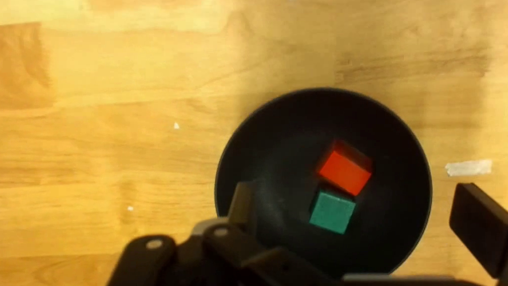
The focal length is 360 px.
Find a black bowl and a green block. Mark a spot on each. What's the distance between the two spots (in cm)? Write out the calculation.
Black bowl: pixel (398, 187), depth ≈ 32.5 cm
Green block: pixel (332, 211), depth ≈ 32.9 cm
Gap in the image plane ≈ 6.2 cm
Depth gap = 32.9 − 32.5 = 0.4 cm
Total distance = √(gap in the image plane² + depth gap²) = √(6.2² + 0.4²) = 6.2 cm
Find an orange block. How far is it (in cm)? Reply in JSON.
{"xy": [346, 173], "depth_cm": 31.2}
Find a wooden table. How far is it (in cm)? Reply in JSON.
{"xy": [95, 153], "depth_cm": 36.0}
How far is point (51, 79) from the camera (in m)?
0.348
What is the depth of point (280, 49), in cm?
32.6
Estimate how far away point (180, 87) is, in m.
0.340
